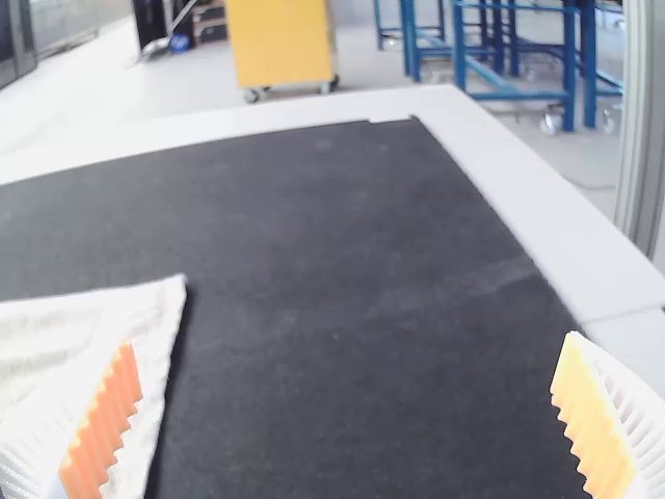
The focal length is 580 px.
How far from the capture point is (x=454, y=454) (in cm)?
31.9

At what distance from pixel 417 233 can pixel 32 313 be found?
15.45 inches

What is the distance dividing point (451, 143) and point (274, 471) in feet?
1.958

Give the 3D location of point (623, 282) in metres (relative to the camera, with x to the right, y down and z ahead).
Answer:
(0.256, 0.018, 0.459)

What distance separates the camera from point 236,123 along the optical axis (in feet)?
3.249

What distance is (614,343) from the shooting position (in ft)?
1.274

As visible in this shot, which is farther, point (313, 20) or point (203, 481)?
point (313, 20)

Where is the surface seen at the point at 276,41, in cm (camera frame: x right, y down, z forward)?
(-41.9, -146.2, 352.3)

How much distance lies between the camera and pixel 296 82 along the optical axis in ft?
12.045

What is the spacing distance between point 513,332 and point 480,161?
0.372 meters

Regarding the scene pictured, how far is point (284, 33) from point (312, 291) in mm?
3389

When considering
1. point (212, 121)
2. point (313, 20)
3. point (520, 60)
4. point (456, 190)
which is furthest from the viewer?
point (520, 60)

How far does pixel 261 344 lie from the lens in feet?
1.410

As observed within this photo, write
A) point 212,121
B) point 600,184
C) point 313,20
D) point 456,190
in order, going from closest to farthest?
point 456,190 < point 212,121 < point 600,184 < point 313,20

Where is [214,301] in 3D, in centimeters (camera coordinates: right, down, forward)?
(-10.9, 3.5, 48.7)

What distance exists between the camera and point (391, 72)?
14.068 ft

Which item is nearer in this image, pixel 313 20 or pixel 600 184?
pixel 600 184

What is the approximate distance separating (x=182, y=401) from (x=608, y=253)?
408 mm

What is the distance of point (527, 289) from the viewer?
0.462 metres

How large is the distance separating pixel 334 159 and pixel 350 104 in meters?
0.318

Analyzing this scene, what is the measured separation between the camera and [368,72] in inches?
171.43

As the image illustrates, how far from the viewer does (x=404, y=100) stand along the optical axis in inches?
40.98

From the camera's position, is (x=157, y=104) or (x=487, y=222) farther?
(x=157, y=104)
